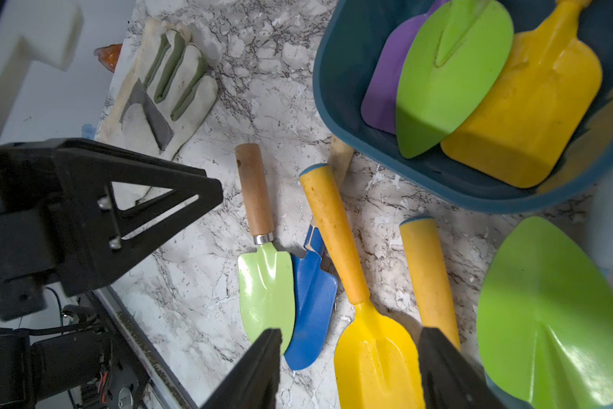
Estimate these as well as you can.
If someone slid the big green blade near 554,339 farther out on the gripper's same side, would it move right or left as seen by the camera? Right.
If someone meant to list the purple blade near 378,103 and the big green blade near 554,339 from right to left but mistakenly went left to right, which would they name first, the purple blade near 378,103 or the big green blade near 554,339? The purple blade.
